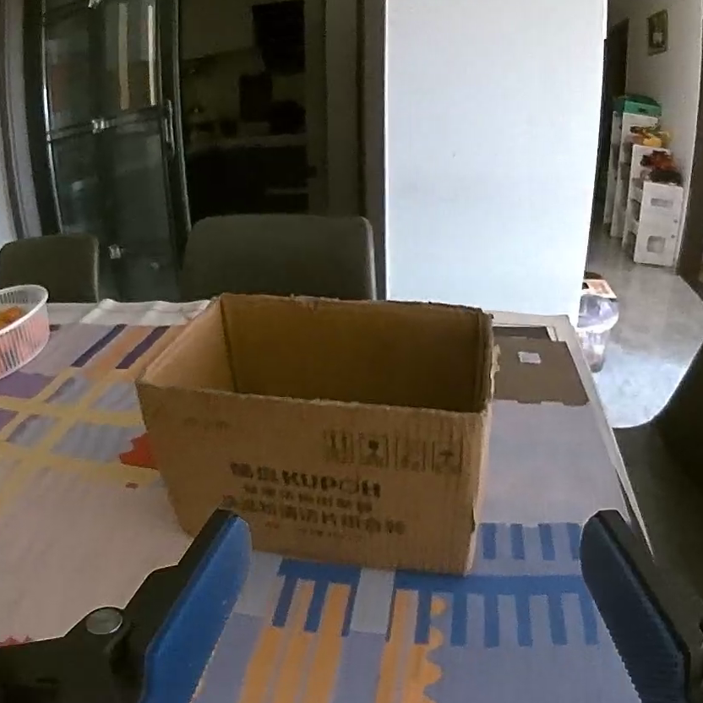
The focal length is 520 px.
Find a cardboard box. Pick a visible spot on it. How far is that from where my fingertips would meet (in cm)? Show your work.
Where the fingertips would meet: pixel (420, 515), depth ≈ 12.9 cm
Cardboard box: pixel (335, 424), depth ≈ 29.5 cm
Ahead = object depth - fingertip depth = 29.5 - 12.9 = 16.6 cm
Right of the fingertips ≈ -4.7 cm
Down from the fingertips ≈ -0.6 cm
Total distance = √(ahead² + right² + down²) = √(16.6² + (-4.7)² + (-0.6)²) = 17.3 cm
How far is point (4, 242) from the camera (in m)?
1.63
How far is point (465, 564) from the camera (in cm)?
35.0
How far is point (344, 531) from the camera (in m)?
0.34
